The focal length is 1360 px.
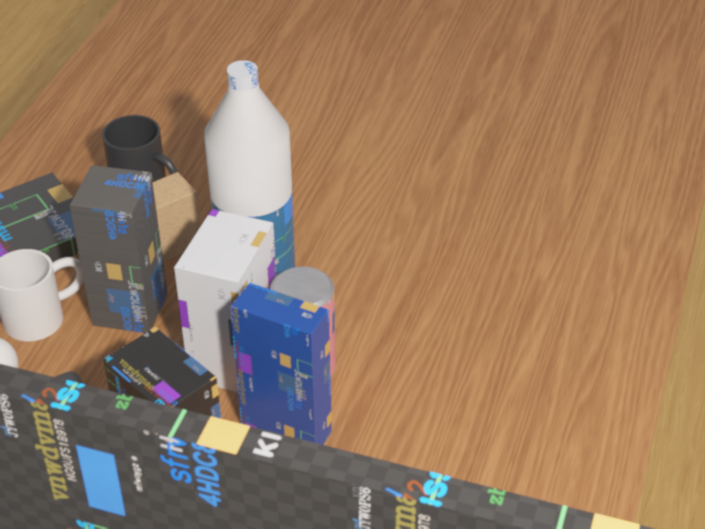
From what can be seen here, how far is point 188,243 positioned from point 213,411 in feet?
1.268

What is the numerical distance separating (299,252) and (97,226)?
0.284 metres

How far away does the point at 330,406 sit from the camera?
4.544ft

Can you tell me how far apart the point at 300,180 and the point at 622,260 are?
1.358 ft

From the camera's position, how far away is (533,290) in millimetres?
1572

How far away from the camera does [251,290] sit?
1.314 metres

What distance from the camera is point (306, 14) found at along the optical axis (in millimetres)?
2005

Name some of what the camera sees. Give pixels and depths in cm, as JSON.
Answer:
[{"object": "box", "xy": [120, 248], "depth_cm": 144.0}]

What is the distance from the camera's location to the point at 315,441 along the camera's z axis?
137.5 centimetres

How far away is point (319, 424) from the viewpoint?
1.372m

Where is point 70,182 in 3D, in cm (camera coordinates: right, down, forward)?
(-35.6, -10.4, 172.1)

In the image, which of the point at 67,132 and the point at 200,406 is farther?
the point at 67,132

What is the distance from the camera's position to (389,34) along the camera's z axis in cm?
196.4

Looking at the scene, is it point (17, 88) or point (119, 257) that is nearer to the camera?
point (119, 257)

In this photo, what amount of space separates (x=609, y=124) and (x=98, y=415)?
3.939 feet

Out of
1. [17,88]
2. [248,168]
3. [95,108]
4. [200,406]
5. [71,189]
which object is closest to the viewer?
[200,406]

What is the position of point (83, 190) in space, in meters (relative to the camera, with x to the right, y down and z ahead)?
(-0.282, -0.077, 1.427)

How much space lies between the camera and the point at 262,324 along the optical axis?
50.95 inches
